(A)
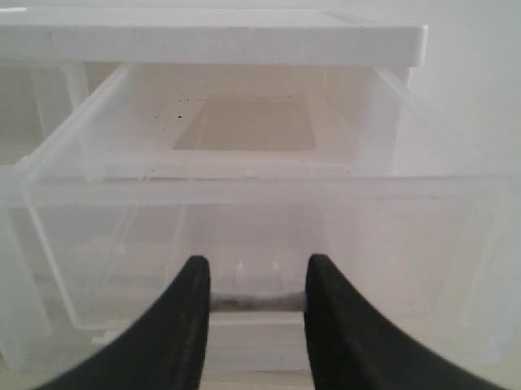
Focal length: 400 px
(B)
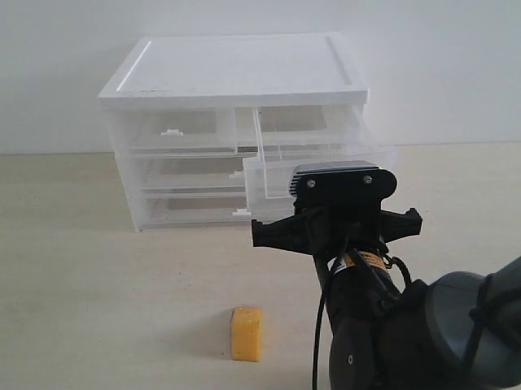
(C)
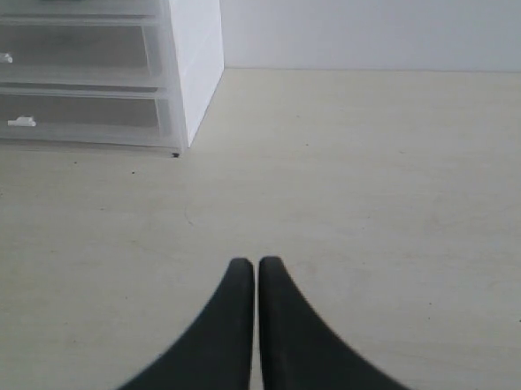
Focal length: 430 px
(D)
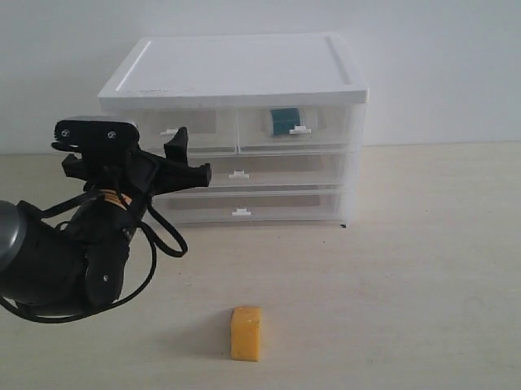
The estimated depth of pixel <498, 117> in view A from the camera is 46.0 cm.
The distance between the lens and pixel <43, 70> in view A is 20.7 cm.
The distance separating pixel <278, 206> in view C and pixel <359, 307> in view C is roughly 12.6 cm.
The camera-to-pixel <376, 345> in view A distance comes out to 7.3 cm.
